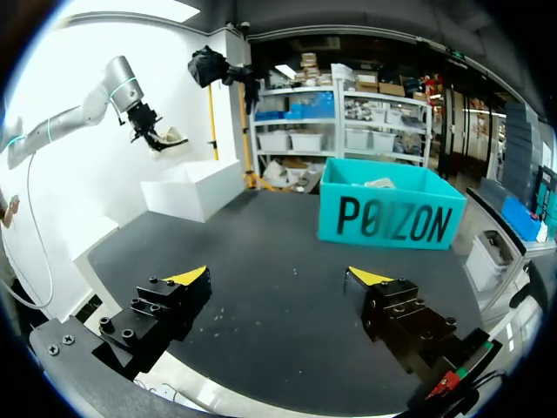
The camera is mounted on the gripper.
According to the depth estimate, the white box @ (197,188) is 0.5 m from the camera.
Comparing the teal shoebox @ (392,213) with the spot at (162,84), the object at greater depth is the spot at (162,84).
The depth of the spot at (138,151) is 1.2 m.
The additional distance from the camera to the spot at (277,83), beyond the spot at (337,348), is 2.3 m.
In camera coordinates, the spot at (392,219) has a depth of 0.4 m.
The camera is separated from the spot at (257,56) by 2.4 m.
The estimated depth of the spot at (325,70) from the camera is 2.2 m.
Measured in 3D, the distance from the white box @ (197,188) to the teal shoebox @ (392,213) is 0.6 m.
